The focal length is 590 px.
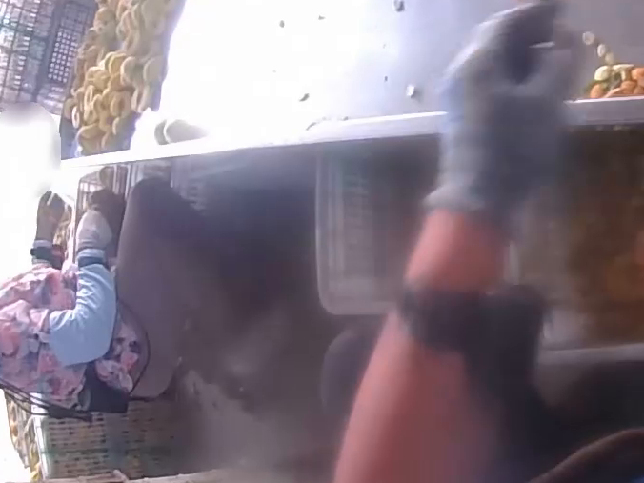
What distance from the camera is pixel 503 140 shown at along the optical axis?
1.076 feet

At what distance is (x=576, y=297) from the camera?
2.280 feet

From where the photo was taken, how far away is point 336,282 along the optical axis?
3.129 feet

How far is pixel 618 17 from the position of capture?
44.0 centimetres

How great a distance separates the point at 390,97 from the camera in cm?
65.4

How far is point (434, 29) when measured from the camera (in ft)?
1.989
